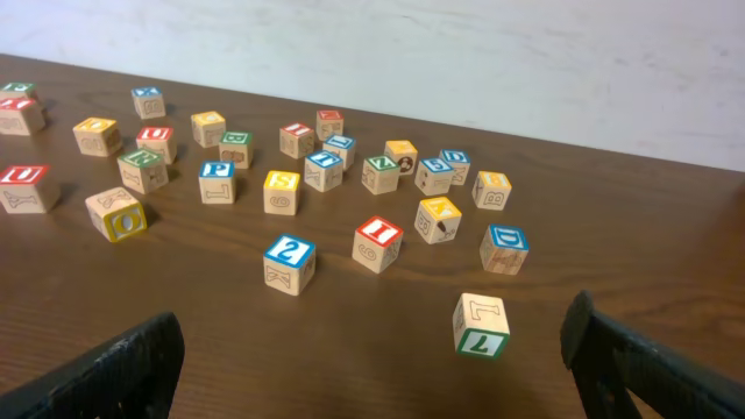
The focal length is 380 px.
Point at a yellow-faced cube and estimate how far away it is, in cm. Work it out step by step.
Pixel: (114, 208)
Edges: (93, 223), (139, 204)
Size in pixels = sqrt((139 - 93)^2 + (223 - 204)^2) = 50 px
Physical size: about 3.7 cm
Depth = focal length * physical size / size in pixels = 380 * 3.7 / 50 = 28.1 cm
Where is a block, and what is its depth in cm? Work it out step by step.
Pixel: (291, 254)
Edges: (279, 289), (298, 238)
Size in pixels = sqrt((298 - 279)^2 + (289 - 238)^2) = 54 px
Physical size: about 4.1 cm
Depth = focal length * physical size / size in pixels = 380 * 4.1 / 54 = 28.9 cm
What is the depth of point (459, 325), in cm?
26.6
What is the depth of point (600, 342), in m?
0.081
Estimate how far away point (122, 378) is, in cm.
7.1
